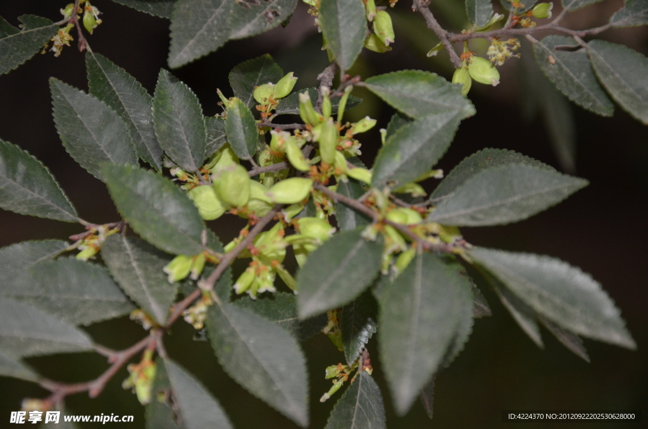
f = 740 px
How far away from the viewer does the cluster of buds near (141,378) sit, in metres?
~0.167 metres
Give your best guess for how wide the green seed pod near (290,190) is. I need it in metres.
~0.006 metres
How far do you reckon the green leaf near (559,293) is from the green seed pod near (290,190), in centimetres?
~6.4 centimetres
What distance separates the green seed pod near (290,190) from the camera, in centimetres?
~17.4 centimetres
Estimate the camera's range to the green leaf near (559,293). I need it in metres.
~0.158 metres
